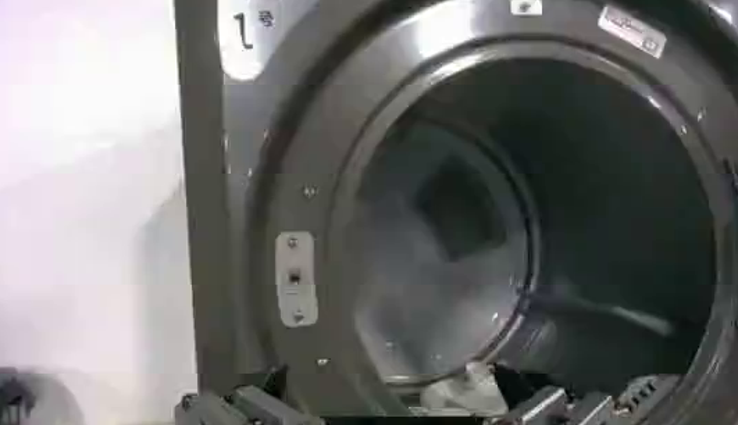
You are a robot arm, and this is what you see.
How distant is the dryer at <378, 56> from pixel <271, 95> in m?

0.042 m

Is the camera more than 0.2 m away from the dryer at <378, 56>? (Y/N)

N

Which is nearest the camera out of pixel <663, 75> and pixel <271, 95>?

pixel <271, 95>

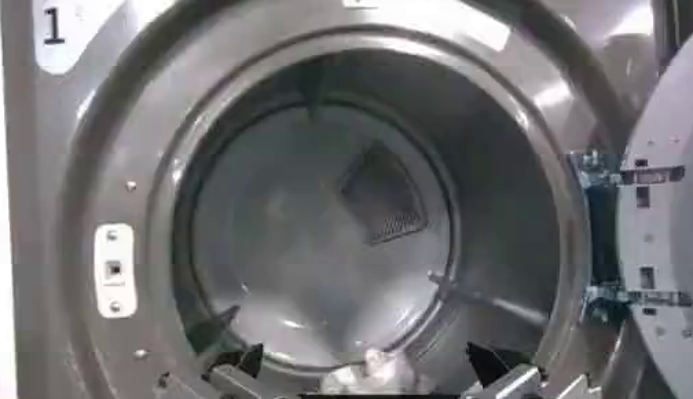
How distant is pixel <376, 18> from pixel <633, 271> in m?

0.148 m

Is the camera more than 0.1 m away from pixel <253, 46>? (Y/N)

Y

